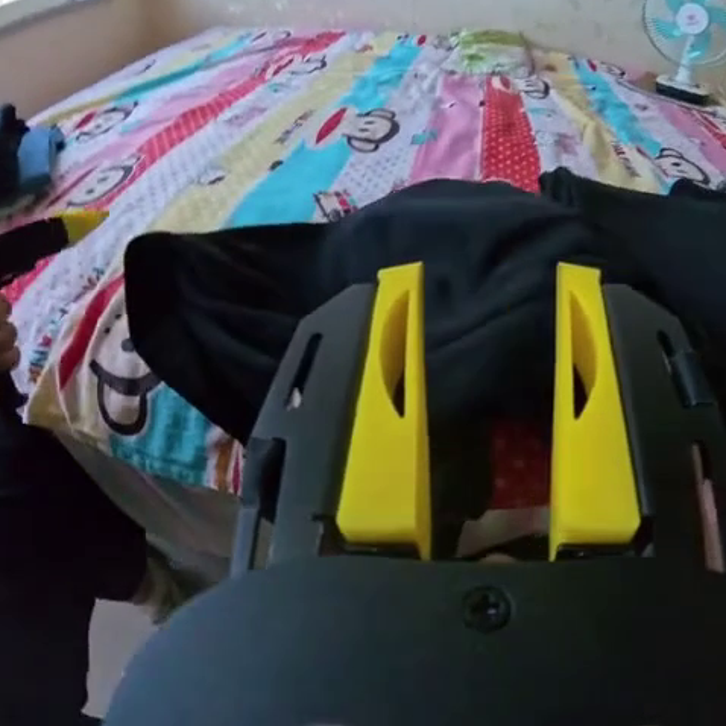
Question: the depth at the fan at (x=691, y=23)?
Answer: 75.6 centimetres

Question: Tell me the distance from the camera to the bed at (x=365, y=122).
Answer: 75.3 centimetres

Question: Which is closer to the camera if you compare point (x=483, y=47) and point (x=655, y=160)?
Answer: point (x=655, y=160)

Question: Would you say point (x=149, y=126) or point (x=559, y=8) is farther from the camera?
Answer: point (x=559, y=8)

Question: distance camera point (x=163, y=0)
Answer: 145.8 centimetres

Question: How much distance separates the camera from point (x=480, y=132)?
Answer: 70.3 centimetres

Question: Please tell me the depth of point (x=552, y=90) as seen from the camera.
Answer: 90.7 centimetres

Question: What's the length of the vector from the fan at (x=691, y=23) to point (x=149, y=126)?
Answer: 157.4 centimetres

